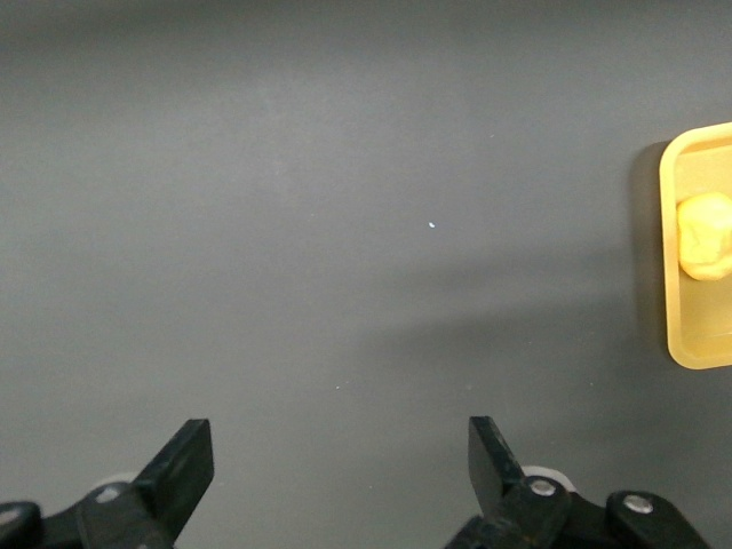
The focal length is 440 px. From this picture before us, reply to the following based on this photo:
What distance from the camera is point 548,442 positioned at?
1.791 feet

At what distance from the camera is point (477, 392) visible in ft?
1.76

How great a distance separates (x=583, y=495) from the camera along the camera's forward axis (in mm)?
558

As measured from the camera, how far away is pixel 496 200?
1.613 ft

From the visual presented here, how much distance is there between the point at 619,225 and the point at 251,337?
443 mm

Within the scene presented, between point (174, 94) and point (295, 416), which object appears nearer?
point (174, 94)

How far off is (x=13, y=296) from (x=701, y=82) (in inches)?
32.04

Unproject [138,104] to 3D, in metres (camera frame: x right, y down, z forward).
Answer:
(-0.253, -0.192, 0.483)

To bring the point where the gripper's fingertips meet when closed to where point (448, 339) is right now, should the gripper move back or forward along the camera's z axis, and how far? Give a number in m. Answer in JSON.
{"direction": "forward", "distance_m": 0.360}

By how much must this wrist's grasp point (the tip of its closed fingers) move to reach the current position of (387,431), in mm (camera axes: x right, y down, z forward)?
(32, 127, 385)

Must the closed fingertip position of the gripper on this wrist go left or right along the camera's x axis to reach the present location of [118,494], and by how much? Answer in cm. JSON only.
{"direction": "left", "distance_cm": 5.0}

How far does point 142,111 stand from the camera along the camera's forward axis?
48.4 cm

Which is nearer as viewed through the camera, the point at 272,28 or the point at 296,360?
the point at 272,28

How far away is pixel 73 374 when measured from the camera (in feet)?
1.79

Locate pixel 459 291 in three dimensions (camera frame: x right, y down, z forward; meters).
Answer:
(0.103, 0.013, 0.512)

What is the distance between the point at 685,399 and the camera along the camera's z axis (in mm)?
530

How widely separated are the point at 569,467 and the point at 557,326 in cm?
18.6

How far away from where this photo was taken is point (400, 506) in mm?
569

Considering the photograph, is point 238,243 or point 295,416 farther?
point 295,416

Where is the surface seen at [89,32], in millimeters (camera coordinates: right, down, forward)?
(-299, -264, 470)

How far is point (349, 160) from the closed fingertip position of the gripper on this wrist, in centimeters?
37.7

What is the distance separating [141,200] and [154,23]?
0.619 feet

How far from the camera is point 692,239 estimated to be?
0.46m

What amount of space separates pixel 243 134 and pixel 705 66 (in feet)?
1.62

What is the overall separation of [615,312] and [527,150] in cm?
21.5
